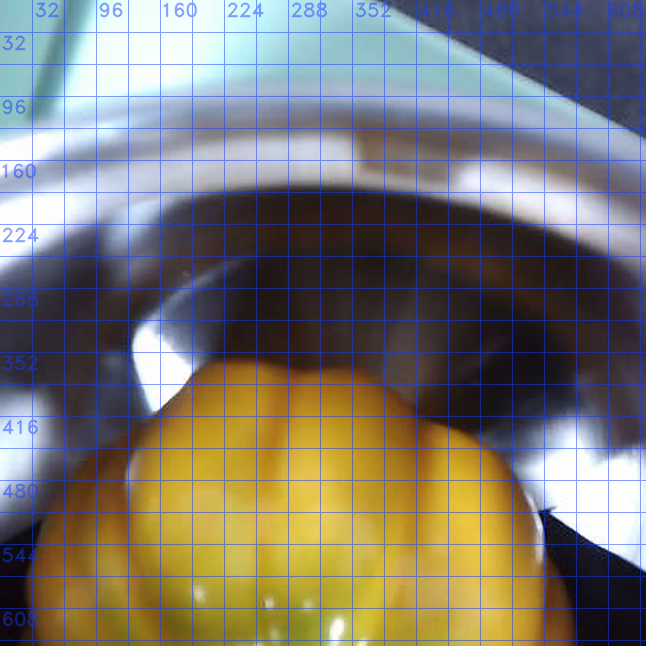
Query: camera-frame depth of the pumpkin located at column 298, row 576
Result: approx. 7.3 centimeters
